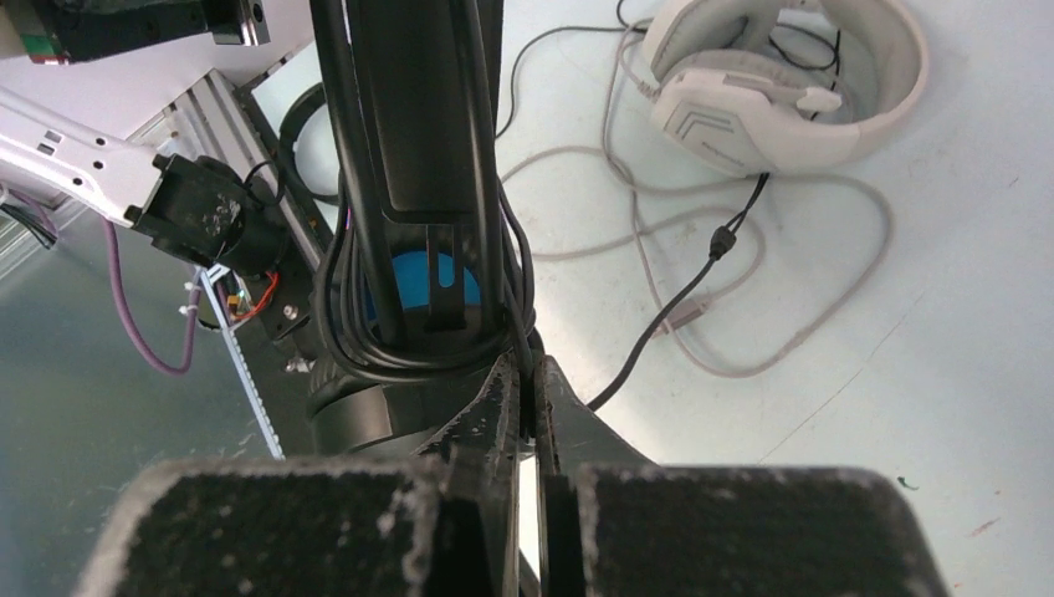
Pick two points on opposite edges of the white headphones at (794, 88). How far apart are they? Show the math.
Real size ≈ 18.7 cm
Endpoints: (661, 88), (922, 88)
Size in pixels = 922 − 661 = 261 px
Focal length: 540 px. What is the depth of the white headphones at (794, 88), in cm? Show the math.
Distance = focal length × real size / size in pixels = 540 × 18.7 / 261 = 38.7 cm
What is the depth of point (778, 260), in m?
0.426
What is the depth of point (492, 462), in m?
0.076
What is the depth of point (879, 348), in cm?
38.6
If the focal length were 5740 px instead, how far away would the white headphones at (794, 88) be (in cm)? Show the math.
Distance = focal length × real size / size in pixels = 5740 × 18.7 / 261 = 411.3 cm
